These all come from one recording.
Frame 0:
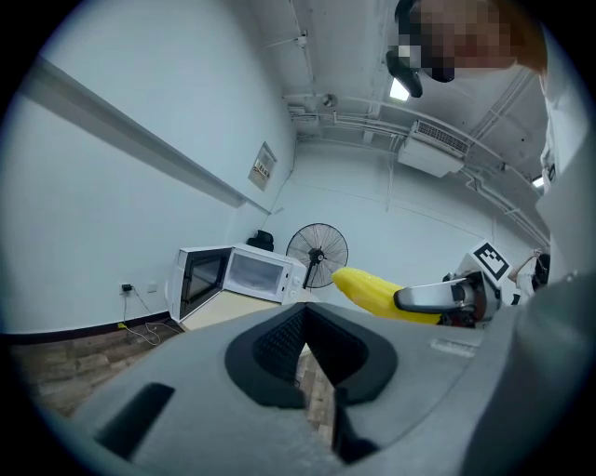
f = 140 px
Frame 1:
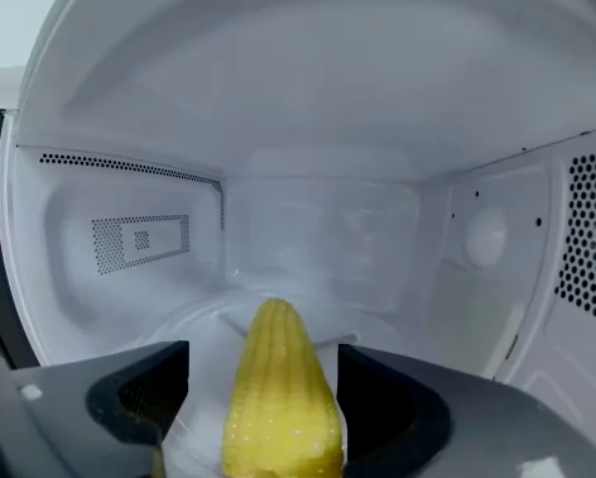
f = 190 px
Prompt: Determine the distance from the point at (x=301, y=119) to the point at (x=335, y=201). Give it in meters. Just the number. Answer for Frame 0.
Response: 1.49

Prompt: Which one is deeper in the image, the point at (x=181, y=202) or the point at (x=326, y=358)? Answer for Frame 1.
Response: point at (x=181, y=202)

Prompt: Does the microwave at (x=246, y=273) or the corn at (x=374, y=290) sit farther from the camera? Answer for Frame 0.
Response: microwave

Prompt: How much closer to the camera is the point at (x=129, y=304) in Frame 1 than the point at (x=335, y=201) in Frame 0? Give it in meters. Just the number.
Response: 2.06

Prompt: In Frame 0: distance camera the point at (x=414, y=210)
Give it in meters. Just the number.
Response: 1.95

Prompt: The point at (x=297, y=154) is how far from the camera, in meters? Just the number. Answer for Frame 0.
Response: 2.46

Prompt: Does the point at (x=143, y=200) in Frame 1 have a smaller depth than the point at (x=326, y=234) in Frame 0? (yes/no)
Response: yes

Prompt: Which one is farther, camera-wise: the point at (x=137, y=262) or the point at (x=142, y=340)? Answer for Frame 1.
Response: point at (x=137, y=262)

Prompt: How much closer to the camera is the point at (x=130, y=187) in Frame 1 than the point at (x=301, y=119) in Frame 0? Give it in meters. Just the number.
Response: 1.77

